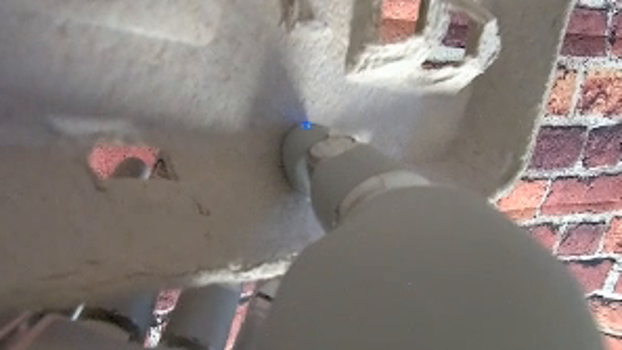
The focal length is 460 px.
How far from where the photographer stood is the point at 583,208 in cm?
81.0

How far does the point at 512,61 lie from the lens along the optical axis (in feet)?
0.695

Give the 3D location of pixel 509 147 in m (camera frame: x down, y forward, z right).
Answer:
(-0.009, 0.214, 0.081)

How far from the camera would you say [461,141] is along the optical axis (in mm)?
211

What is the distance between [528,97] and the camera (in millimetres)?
214

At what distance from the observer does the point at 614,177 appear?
825 mm

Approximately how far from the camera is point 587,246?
840 millimetres

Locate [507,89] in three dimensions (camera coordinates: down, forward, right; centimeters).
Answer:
(-3.1, 21.3, 7.9)

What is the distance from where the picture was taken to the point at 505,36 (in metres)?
0.211

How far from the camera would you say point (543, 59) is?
213 millimetres

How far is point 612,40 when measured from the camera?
74.6 cm
